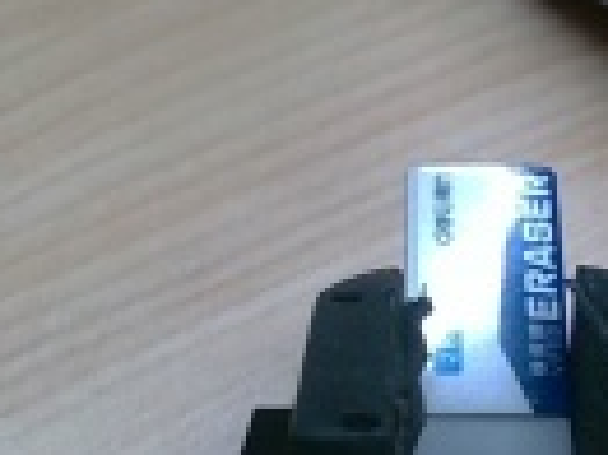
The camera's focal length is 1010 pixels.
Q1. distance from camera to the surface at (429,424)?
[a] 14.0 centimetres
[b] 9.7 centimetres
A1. b

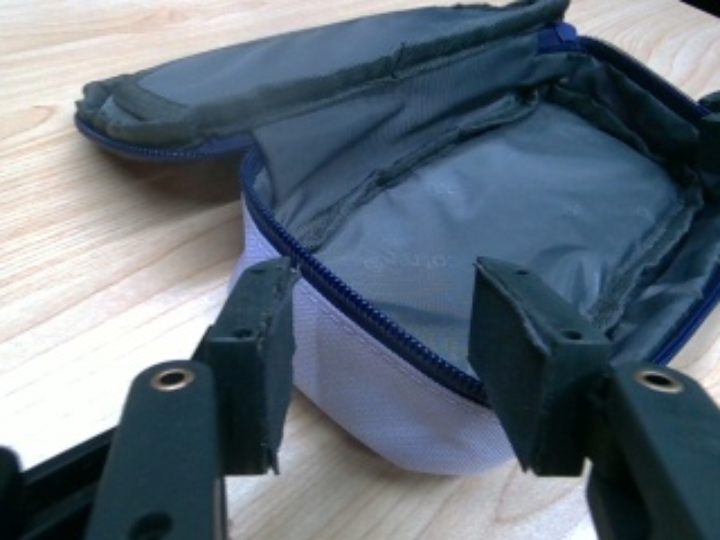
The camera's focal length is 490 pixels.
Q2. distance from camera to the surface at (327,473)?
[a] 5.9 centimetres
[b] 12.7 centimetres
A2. b

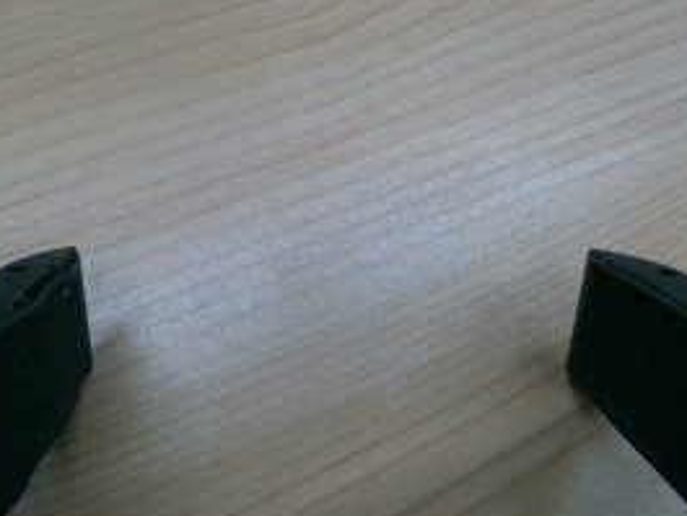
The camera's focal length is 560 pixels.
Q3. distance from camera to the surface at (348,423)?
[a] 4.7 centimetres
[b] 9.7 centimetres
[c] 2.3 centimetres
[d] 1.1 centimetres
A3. b

